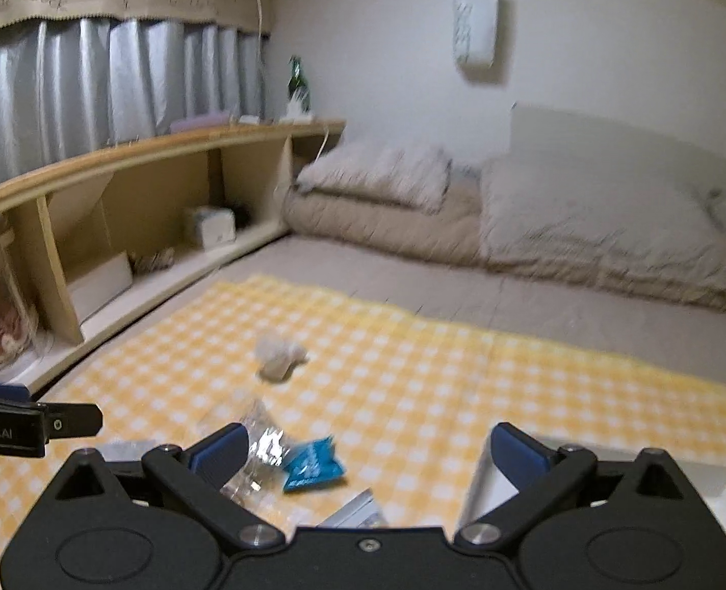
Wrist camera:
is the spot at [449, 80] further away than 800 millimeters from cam Yes
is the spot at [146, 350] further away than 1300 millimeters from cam No
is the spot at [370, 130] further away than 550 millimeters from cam Yes
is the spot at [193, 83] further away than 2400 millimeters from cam No
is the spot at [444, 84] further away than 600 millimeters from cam Yes
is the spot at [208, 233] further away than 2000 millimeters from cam No
